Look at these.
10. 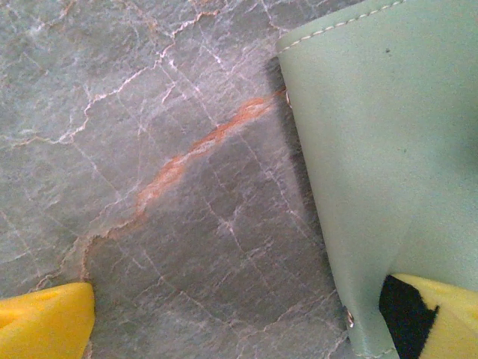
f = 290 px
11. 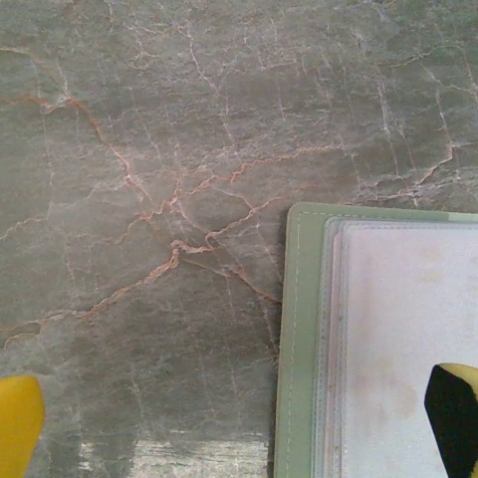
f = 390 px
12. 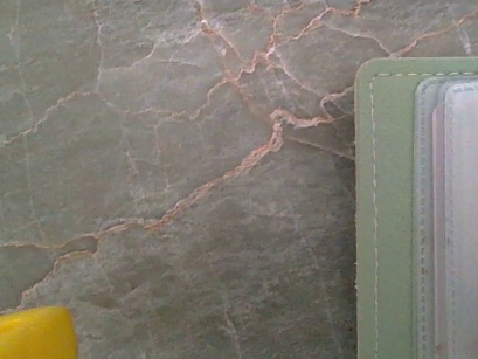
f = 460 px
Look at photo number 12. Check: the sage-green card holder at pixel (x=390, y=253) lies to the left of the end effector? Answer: no
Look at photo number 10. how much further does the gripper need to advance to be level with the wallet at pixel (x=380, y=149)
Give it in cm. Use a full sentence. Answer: Moving straight along its axis, the tool tip reaches the level of the wallet at pixel (x=380, y=149) after 0.6 centimeters.
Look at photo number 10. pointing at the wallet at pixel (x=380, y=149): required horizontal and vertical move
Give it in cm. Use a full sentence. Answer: To face the wallet at pixel (x=380, y=149) head-on, the hand should translate 3.8 centimeters right and 4.5 centimeters up.
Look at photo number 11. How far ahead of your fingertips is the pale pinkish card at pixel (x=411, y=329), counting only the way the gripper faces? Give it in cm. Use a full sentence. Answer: Moving straight along its axis, the tool tip reaches the level of the pale pinkish card at pixel (x=411, y=329) after 4.2 centimeters.
